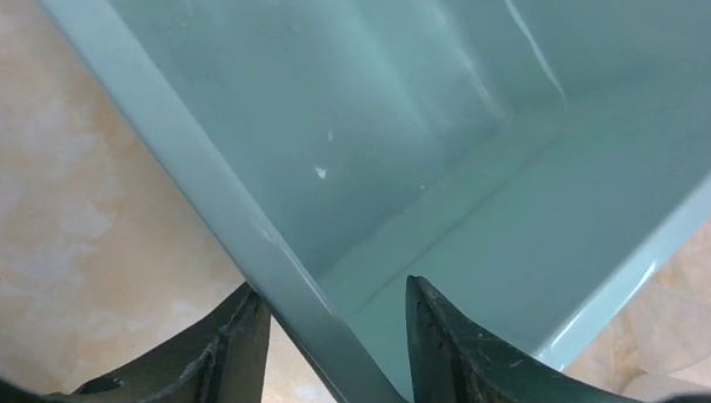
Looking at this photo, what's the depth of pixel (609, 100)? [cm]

25.5 cm.

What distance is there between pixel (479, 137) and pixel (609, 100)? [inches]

About 2.9 in, straight-line.

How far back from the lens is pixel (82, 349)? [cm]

About 22.6 cm.

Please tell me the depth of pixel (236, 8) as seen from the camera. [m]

0.264 m.

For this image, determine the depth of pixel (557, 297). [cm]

Estimated at 16.1 cm.

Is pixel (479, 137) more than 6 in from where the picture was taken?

Yes

